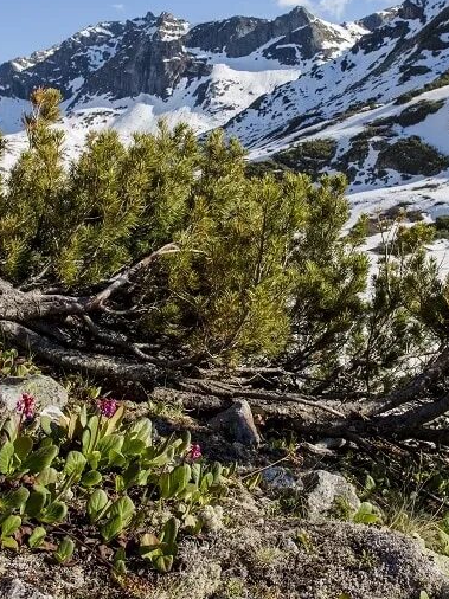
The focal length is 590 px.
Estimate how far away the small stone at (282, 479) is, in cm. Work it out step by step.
Edges: (260, 475), (304, 483)
Real size ≈ 32.1 cm
Apparent size = √((304 - 260)² + (483 - 475)²) = 45 px
Distance = focal length × real size / apparent size = 590 × 32.1 / 45 = 420.9 cm
